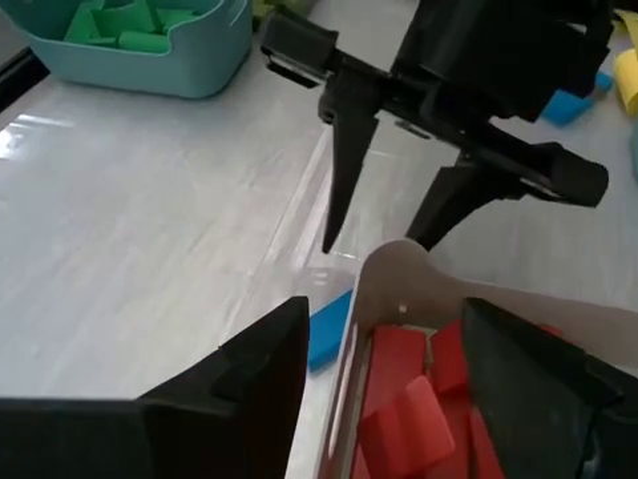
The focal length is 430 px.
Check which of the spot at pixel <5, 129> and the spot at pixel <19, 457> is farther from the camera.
spot at pixel <5, 129>

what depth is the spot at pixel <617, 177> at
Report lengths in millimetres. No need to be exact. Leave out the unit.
346

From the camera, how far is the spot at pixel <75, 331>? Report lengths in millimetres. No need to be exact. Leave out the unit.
273

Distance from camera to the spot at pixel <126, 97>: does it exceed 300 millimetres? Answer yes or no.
Yes.

